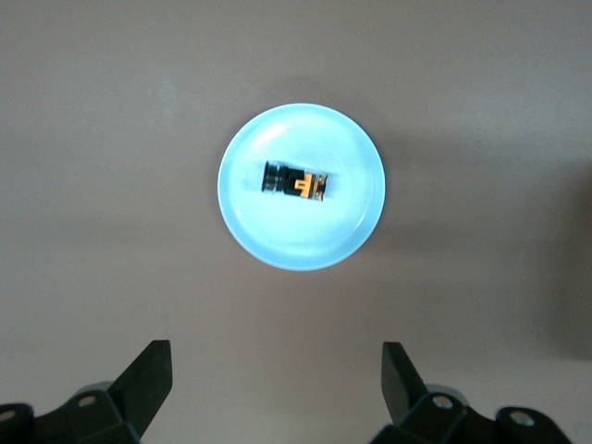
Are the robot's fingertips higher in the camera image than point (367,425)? Yes.
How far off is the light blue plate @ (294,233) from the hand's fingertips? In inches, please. Approximately 10.5 inches.
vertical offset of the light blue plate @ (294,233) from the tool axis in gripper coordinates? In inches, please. 1.2 inches up.
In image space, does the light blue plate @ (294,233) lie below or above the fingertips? Above.
